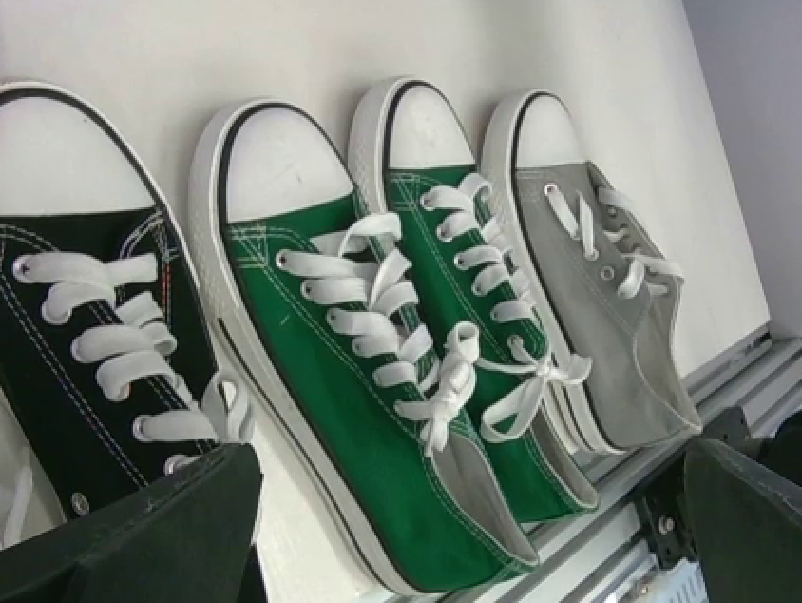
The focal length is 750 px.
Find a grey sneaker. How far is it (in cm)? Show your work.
Pixel: (609, 291)
Edges: (544, 92), (644, 445)
Span in the image = √((644 - 544)² + (445 - 92)²) = 367 px
Actual span ≈ 24.3 cm
Distance = focal length × actual span / span in the image = 750 × 24.3 / 367 = 49.7 cm
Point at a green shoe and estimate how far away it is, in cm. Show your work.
Pixel: (409, 153)
Edges: (384, 85), (586, 511)
Span in the image = √((586 - 384)² + (511 - 85)²) = 471 px
Actual span ≈ 25.0 cm
Distance = focal length × actual span / span in the image = 750 × 25.0 / 471 = 39.8 cm
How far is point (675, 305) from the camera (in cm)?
48.0
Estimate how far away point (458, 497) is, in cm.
35.8
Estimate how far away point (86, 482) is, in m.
0.251
